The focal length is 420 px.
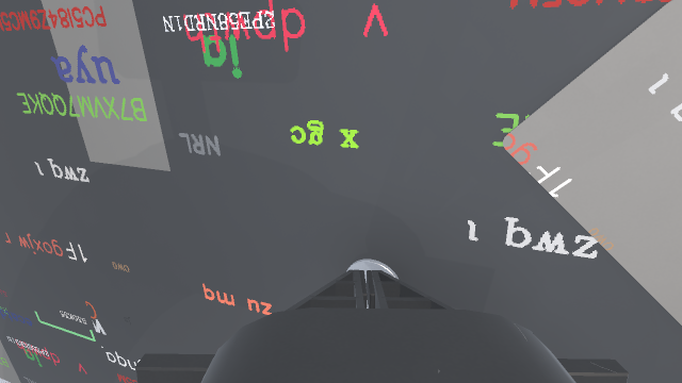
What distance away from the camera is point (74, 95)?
193mm

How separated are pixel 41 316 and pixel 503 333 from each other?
1.087 feet

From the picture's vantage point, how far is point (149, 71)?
170 mm

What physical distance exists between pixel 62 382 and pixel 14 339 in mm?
52

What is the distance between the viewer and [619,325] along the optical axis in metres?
0.136

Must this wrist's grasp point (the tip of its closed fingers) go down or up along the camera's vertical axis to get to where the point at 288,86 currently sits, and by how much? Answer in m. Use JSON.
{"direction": "up", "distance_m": 0.072}

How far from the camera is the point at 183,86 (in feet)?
0.547

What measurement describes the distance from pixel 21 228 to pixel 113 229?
8.5 cm

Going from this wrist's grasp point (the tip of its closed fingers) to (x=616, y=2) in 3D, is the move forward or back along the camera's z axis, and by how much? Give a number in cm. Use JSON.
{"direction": "back", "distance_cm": 5.9}

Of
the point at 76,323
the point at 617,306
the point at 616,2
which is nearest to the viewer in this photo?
the point at 616,2

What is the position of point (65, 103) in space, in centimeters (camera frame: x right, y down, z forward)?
(-13.1, -4.2, 19.8)

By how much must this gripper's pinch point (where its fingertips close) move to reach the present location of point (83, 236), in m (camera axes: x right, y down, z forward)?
(-0.155, -0.009, 0.073)

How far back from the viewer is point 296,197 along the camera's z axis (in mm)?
167

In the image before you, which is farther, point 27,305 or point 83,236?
point 27,305

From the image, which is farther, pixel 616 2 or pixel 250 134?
pixel 250 134

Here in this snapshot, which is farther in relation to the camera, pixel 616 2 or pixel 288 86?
pixel 288 86

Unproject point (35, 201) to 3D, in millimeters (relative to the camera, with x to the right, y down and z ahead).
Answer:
(-177, 6, 240)

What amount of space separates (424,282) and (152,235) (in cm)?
13.8

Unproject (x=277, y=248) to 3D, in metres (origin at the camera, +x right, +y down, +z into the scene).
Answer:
(-0.028, 0.025, 0.181)

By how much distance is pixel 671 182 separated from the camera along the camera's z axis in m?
0.114

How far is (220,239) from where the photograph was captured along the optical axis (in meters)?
0.193

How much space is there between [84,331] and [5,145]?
13.0cm

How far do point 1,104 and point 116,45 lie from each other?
3.83 inches

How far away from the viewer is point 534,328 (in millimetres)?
149

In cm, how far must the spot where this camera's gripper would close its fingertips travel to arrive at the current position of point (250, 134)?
7.3

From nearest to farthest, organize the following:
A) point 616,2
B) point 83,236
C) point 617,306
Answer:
point 616,2
point 617,306
point 83,236

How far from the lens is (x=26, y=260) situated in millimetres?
271
